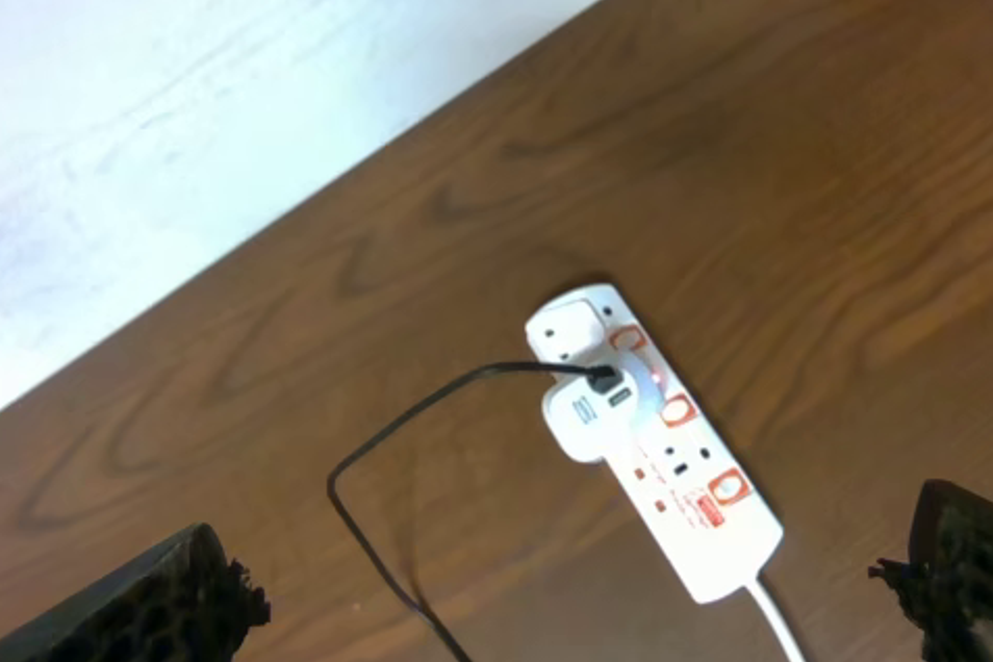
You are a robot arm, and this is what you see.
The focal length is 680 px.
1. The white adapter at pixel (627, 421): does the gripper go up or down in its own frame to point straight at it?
down
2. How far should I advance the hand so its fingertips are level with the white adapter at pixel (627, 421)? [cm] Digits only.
26
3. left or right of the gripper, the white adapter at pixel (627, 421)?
right
